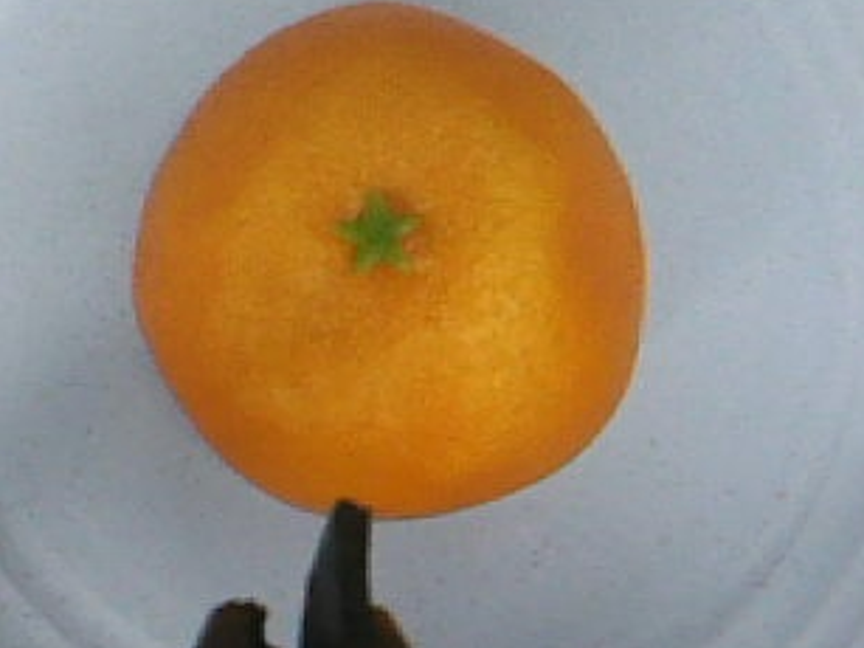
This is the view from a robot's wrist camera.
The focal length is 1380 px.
* **the orange at pixel (389, 274) aperture needed:** 70 millimetres
* **nearest pick (the plate at pixel (727, 640), the orange at pixel (389, 274)):** The orange
* **distance the orange at pixel (389, 274) to the plate at pixel (727, 640):** 102 millimetres
